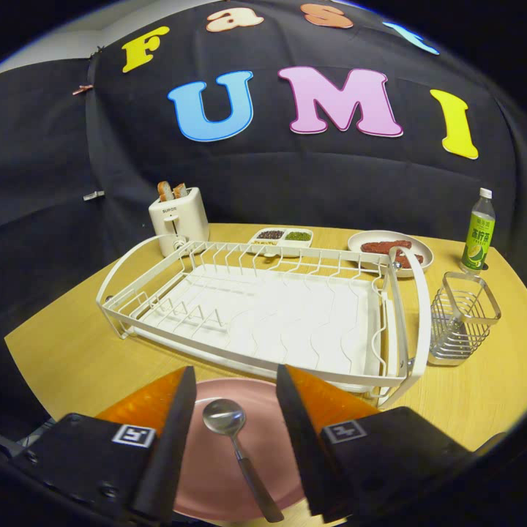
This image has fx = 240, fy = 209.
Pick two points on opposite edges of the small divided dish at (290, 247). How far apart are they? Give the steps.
True size ~ 15.7 cm
Edges: (250, 240), (311, 243)
Size in pixels = sqrt((311 - 250)**2 + (243 - 240)**2) = 61 px
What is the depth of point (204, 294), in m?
0.437
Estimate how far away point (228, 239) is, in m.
0.676
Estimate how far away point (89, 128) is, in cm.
69.7
